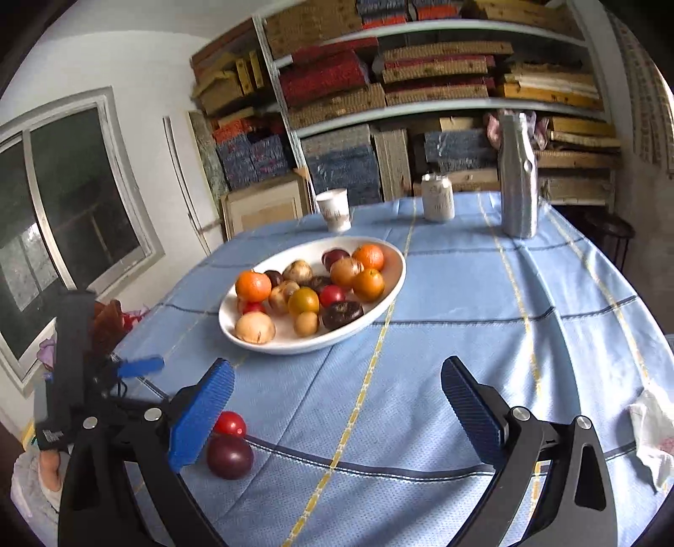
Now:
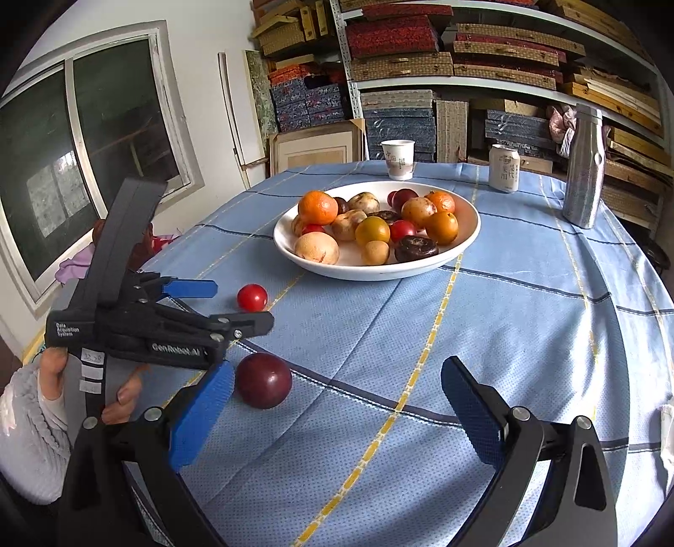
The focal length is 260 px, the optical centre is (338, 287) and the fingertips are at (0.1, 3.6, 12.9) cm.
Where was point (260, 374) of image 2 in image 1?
[221, 448]
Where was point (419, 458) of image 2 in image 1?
[352, 505]
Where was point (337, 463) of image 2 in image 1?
[285, 515]
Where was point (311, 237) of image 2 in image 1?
[246, 319]
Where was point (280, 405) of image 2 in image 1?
[237, 471]
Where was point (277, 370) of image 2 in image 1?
[233, 443]
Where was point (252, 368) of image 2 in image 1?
[214, 444]
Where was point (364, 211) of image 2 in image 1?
[296, 280]
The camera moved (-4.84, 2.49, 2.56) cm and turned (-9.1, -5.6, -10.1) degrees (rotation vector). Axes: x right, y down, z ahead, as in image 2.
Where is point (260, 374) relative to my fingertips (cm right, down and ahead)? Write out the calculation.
In image 1: (221, 448)
Lens distortion: too large to triangulate
Depth by eye: about 15.2 cm
Right of the camera: about -4.9 cm
Down from the camera: about 5.5 cm
Offset = (right, down, depth) - fingertips = (-4.9, 5.5, 15.2) - (0.1, 3.6, 12.9) = (-5.0, 1.9, 2.3) cm
Would the fingertips close on that exact spot? no
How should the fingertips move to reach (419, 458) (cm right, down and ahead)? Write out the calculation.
In image 1: (352, 505)
Lens distortion: too large to triangulate
Depth by eye: about 12.4 cm
Right of the camera: about 4.8 cm
Down from the camera: about 10.1 cm
Offset = (right, down, depth) - fingertips = (4.8, 10.1, 12.4) - (0.1, 3.6, 12.9) = (4.7, 6.5, -0.5) cm
Would the fingertips close on that exact spot? no
